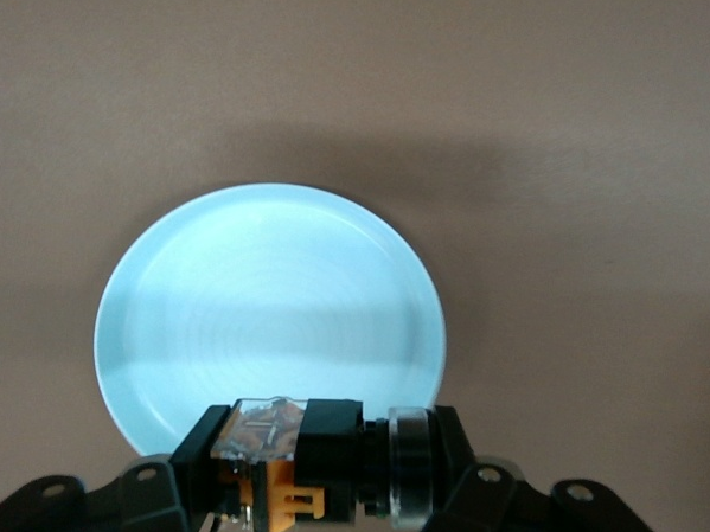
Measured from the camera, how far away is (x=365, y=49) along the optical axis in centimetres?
23.1

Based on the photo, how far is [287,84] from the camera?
0.23m

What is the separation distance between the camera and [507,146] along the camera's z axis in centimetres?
25.2

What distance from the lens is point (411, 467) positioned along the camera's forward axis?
12.6cm

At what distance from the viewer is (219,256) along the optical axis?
0.791 ft

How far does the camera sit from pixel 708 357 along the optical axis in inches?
11.90

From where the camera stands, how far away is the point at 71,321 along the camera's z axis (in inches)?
9.73

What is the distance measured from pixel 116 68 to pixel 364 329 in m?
0.18

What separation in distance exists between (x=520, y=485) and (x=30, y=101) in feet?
0.85

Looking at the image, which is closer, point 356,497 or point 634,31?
point 356,497

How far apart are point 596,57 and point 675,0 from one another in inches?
1.96

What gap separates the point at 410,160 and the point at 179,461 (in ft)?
0.60

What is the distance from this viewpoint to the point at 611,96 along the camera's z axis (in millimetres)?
251

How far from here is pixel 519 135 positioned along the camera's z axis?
251 mm

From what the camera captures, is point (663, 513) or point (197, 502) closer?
point (197, 502)

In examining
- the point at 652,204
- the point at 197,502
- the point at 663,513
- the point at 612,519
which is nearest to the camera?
the point at 612,519

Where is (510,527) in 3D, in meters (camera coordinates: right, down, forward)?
(0.034, 0.057, 0.099)

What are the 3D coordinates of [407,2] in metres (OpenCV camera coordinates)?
(0.026, -0.131, 0.228)

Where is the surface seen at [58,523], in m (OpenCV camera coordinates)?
(-0.063, 0.055, 0.098)

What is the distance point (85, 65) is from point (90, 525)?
20.5 centimetres

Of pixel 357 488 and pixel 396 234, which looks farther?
pixel 396 234

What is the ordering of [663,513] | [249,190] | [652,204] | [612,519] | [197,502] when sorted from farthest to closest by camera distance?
1. [663,513]
2. [652,204]
3. [249,190]
4. [197,502]
5. [612,519]

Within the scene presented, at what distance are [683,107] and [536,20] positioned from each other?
4.01 inches
